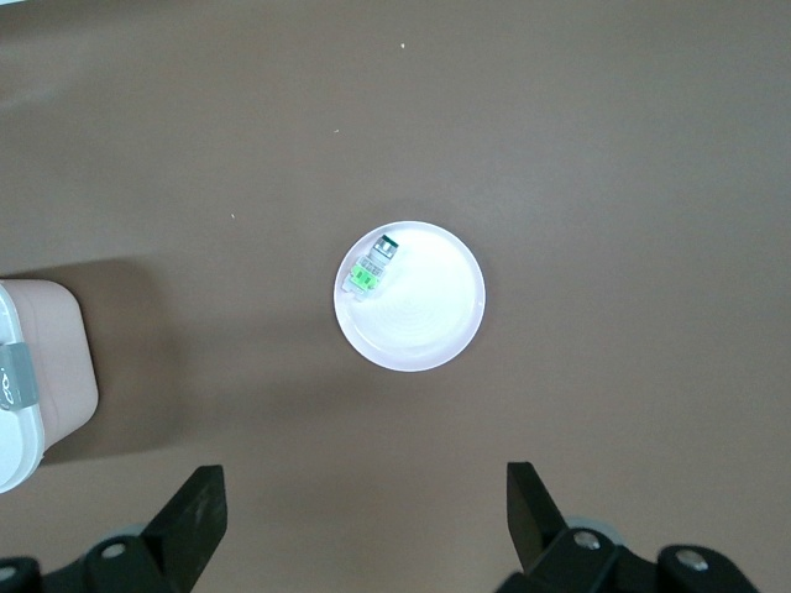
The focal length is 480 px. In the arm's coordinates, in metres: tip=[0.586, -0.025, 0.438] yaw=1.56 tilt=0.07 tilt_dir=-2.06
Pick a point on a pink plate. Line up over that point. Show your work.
Pink plate: at (420, 326)
Going straight down, the gripper lands at: (408, 316)
Offset right in the picture ~ 0.016 m
Offset up in the picture ~ -0.013 m
Picture right, in the arm's axes = (cos(yaw), sin(yaw)) = (cos(1.56), sin(1.56)) = (0.011, 1.000)
Picture up, in the arm's axes = (-sin(yaw), cos(yaw)) = (-1.000, 0.011)
Move = offset right * picture right + offset up * picture up = 0.016 * (0.011, 1.000) + (-0.013) * (-1.000, 0.011) = (0.013, 0.016) m
Target = tip + move = (0.586, -0.025) + (0.013, 0.016) = (0.599, -0.009) m
Length of the move = sqrt(0.013**2 + 0.016**2) = 0.021 m
Lined up to begin with (within 0.02 m)? 0.021 >= 0.02, so no
